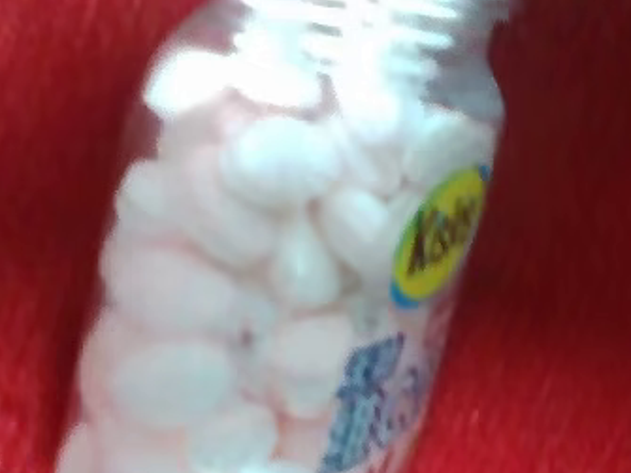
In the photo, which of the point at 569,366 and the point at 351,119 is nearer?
the point at 351,119

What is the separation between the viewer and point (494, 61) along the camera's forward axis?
139mm

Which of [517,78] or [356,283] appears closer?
[356,283]

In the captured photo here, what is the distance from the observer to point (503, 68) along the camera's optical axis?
0.457 feet

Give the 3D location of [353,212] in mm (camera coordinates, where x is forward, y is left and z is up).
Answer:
(113, -4, 2)

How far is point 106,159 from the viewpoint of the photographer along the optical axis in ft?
0.45

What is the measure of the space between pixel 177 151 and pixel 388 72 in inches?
0.94

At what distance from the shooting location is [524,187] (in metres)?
0.14

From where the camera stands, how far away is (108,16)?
133 mm

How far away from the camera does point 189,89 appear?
0.12 meters

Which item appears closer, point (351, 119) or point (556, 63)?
point (351, 119)

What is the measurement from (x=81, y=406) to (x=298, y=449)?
32 mm

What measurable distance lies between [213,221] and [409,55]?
26mm

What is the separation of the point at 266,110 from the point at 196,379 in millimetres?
28

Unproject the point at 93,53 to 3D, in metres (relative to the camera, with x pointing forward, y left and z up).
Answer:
(0.134, 0.026, 0.021)

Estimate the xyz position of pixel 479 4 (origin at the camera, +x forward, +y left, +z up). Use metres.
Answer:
(0.120, -0.017, 0.024)

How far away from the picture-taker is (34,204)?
13.7 centimetres

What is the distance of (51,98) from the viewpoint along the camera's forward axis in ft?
0.44

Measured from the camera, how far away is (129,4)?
0.435 ft

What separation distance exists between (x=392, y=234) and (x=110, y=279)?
0.113ft

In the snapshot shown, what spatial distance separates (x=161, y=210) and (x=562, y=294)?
5.5 centimetres
